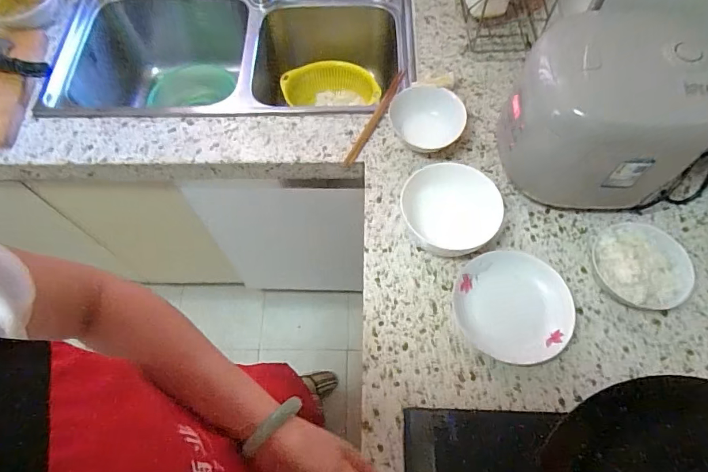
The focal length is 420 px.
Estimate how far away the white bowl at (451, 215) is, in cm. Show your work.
Edges: (400, 209), (504, 209)
Real span ≈ 16.7 cm
Apparent span = 504 - 400 = 104 px
Depth = focal length * real span / apparent span = 420 * 16.7 / 104 = 67.4 cm
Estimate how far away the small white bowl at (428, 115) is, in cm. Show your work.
Edges: (389, 118), (467, 118)
Real span ≈ 13.9 cm
Apparent span = 467 - 389 = 78 px
Depth = focal length * real span / apparent span = 420 * 13.9 / 78 = 74.8 cm
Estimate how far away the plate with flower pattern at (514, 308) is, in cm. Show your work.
Edges: (453, 309), (575, 309)
Real span ≈ 18.2 cm
Apparent span = 575 - 453 = 122 px
Depth = focal length * real span / apparent span = 420 * 18.2 / 122 = 62.7 cm
